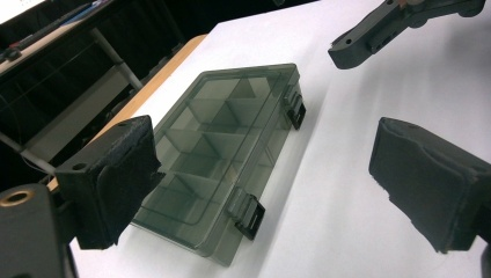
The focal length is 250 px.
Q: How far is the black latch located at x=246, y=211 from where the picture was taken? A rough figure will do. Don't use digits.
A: eighteen centimetres
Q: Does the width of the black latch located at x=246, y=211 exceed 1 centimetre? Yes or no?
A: yes
